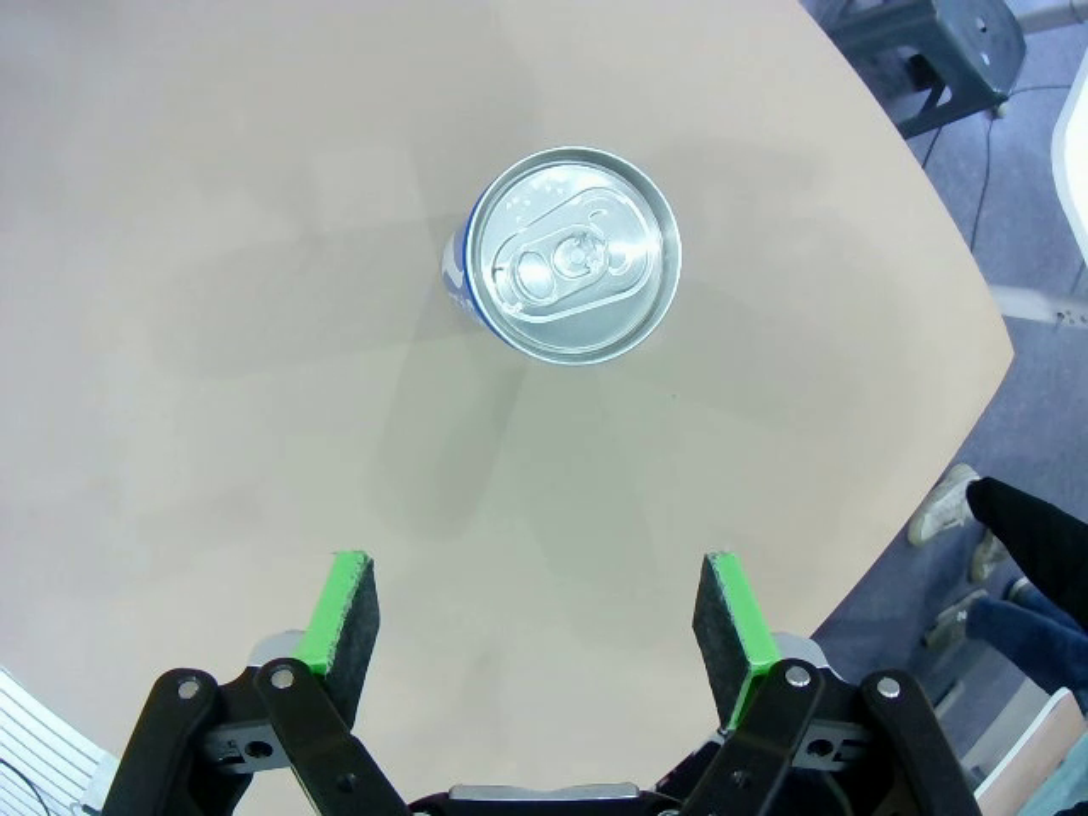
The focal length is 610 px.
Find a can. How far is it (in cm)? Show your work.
Position in the image: (561, 262)
Edge pixels: (507, 343), (637, 170)
Apparent span = sqrt((637 - 507)^2 + (343 - 170)^2) = 216 px
Real span: about 5.2 cm
Distance = focal length * real span / apparent span = 610 * 5.2 / 216 = 14.7 cm
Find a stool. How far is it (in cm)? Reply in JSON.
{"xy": [969, 41], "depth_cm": 77.1}
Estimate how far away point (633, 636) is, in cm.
32.2
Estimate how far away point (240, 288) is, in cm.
24.0
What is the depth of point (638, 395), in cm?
29.0
